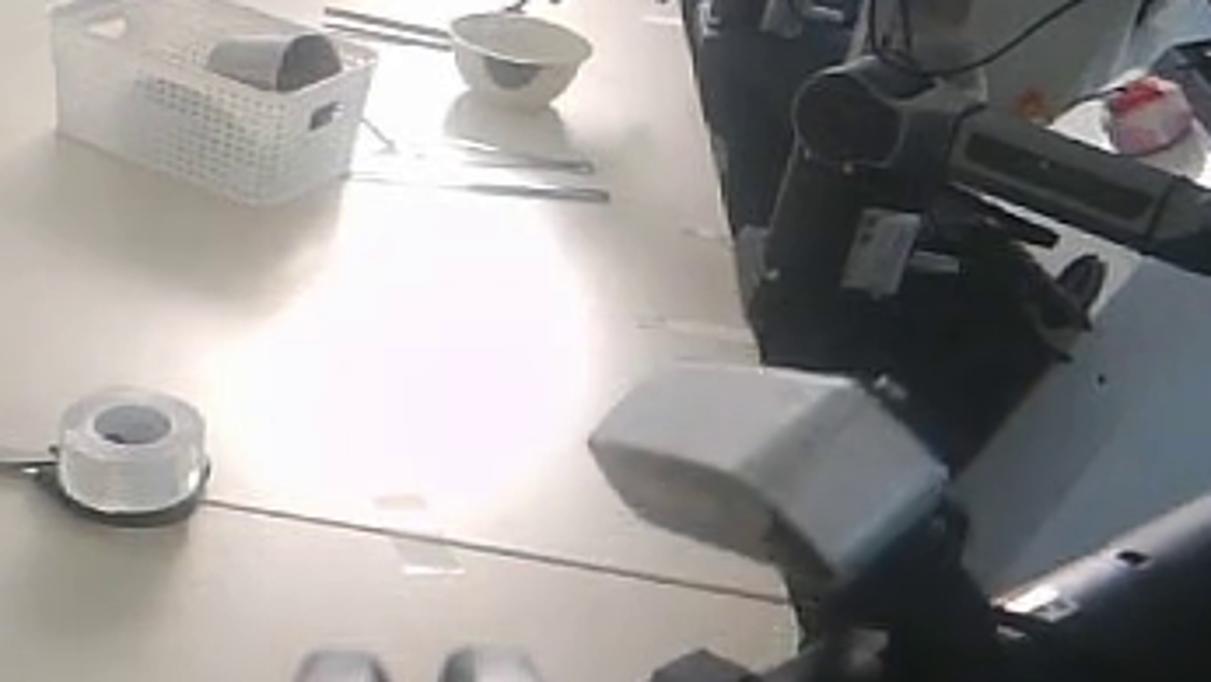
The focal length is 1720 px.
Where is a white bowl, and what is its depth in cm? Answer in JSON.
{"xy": [519, 57], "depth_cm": 130.0}
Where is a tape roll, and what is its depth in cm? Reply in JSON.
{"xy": [131, 449], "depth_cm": 77.8}
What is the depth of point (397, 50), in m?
1.381
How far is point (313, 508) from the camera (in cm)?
80.7
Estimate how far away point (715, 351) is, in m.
0.996
